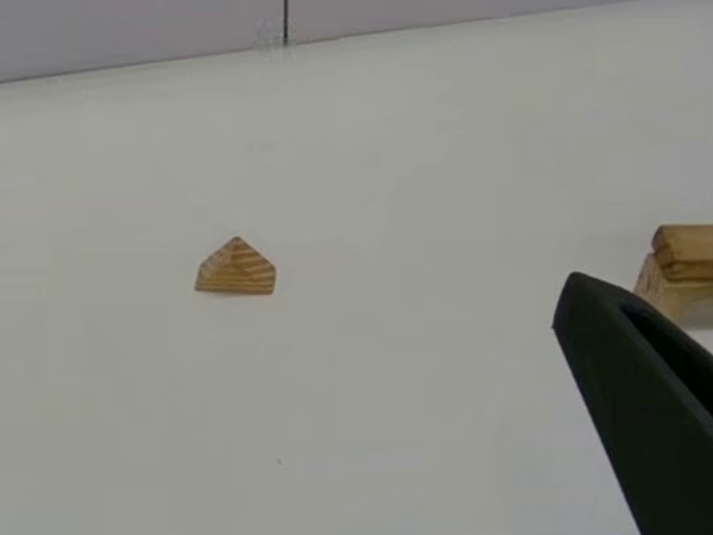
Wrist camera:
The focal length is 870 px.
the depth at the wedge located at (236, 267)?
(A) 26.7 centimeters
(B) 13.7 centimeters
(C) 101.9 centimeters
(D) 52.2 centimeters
D
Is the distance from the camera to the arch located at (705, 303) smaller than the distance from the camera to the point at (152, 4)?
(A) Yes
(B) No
A
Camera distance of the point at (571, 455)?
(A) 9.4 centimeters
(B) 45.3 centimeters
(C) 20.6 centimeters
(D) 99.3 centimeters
B
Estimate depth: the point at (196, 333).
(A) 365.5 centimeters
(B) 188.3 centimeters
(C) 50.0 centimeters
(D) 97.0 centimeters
C
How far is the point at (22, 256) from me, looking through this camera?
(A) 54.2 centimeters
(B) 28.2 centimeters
A
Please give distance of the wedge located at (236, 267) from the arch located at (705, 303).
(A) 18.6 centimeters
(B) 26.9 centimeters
B
